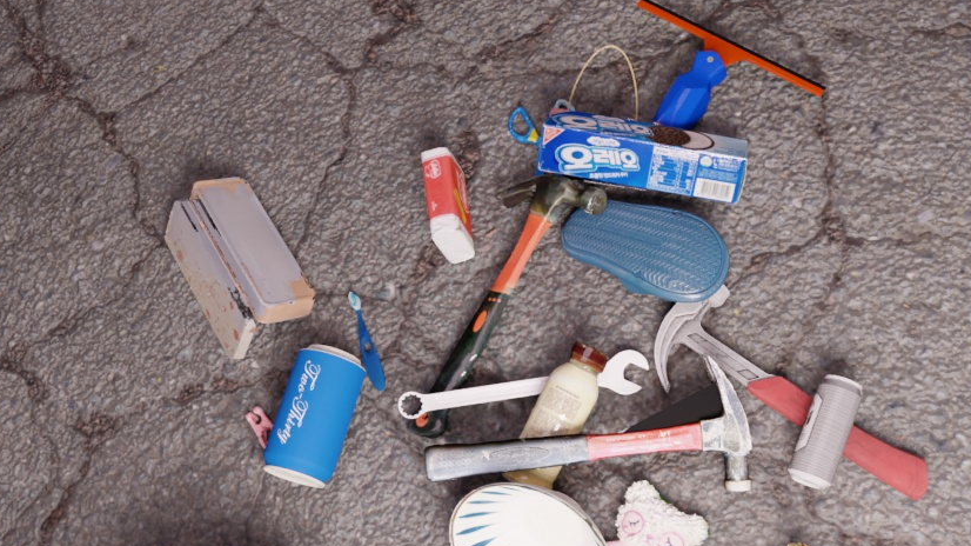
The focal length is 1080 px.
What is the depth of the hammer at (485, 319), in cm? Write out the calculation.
Edges: (582, 182), (407, 425)
Physical size across the view ≈ 33.6 cm
Size in pixels = √((582 − 407)² + (425 − 182)²) = 299 px
Distance from the camera = focal length × physical size / size in pixels = 1080 × 33.6 / 299 = 121.4 cm
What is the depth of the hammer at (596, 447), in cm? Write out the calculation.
Edges: (424, 452), (746, 462)
Physical size across the view ≈ 32.3 cm
Size in pixels = √((746 − 424)² + (462 − 452)²) = 322 px
Distance from the camera = focal length × physical size / size in pixels = 1080 × 32.3 / 322 = 108.3 cm
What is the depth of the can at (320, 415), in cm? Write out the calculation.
Edges: (338, 348), (292, 482)
Physical size across the view ≈ 15.7 cm
Size in pixels = √((338 − 292)² + (482 − 348)²) = 142 px
Distance from the camera = focal length × physical size / size in pixels = 1080 × 15.7 / 142 = 119.4 cm
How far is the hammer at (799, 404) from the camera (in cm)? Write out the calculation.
Edges: (684, 302), (908, 497)
Physical size across the view ≈ 30.5 cm
Size in pixels = √((908 − 684)² + (497 − 302)²) = 297 px
Distance from the camera = focal length × physical size / size in pixels = 1080 × 30.5 / 297 = 110.9 cm
